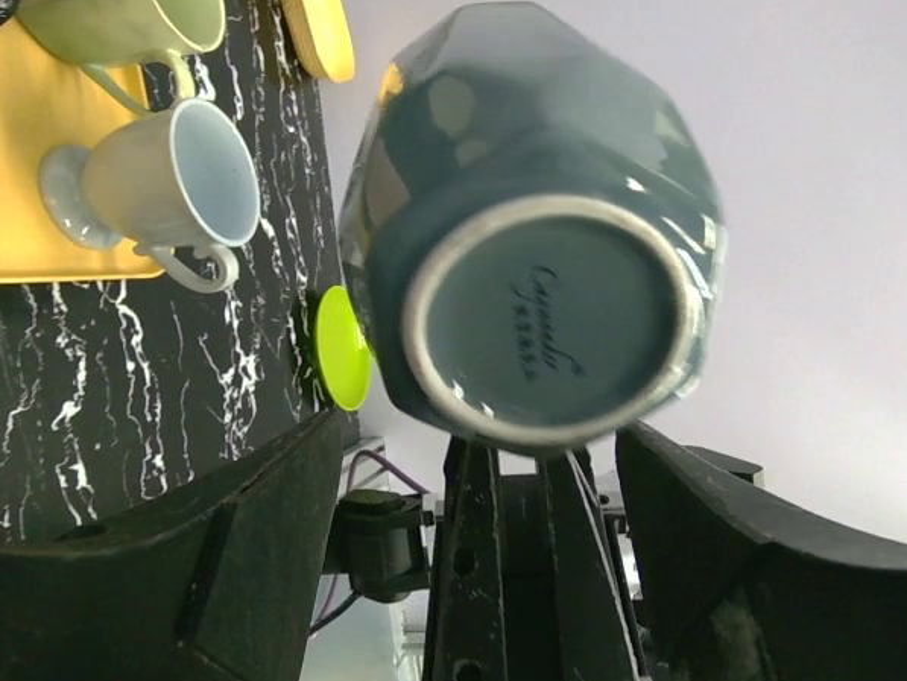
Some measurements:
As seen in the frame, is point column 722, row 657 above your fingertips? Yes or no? no
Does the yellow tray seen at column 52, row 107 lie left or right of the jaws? left
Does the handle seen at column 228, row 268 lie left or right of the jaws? left
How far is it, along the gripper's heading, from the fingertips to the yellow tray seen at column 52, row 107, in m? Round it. 0.26 meters
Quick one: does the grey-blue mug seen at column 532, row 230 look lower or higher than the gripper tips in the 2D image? higher
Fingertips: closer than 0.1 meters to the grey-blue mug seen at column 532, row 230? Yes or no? yes
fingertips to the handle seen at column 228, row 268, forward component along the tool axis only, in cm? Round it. 20 centimeters
